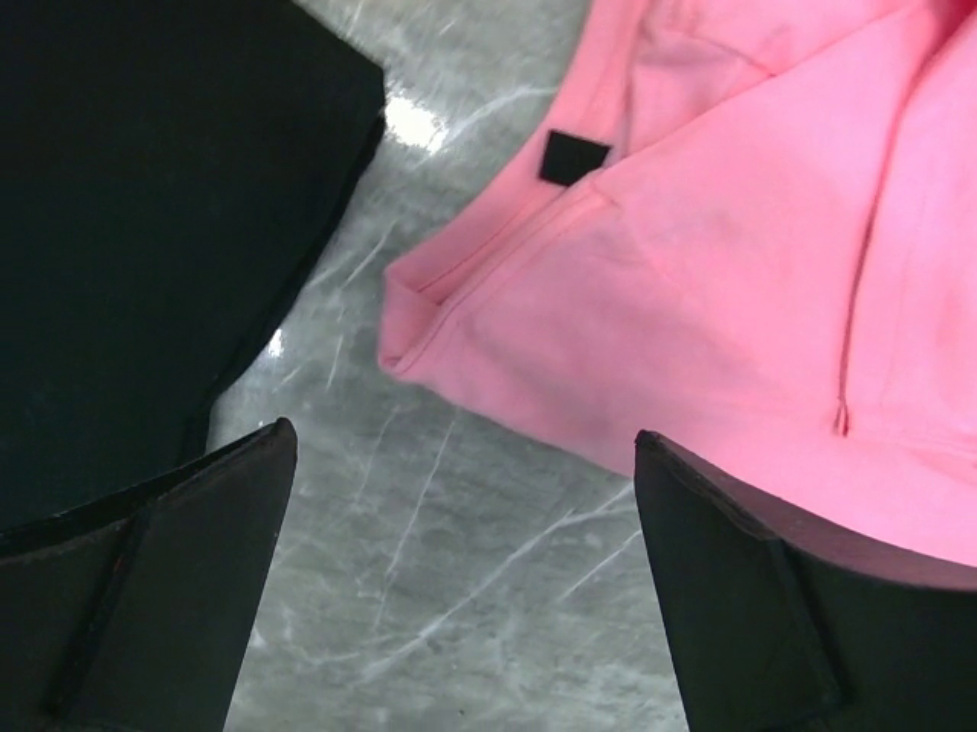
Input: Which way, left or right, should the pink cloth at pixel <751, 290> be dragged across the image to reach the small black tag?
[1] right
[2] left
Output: [2] left
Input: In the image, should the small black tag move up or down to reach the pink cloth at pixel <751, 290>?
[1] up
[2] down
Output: [2] down
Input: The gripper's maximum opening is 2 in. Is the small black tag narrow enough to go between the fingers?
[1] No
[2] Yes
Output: [2] Yes
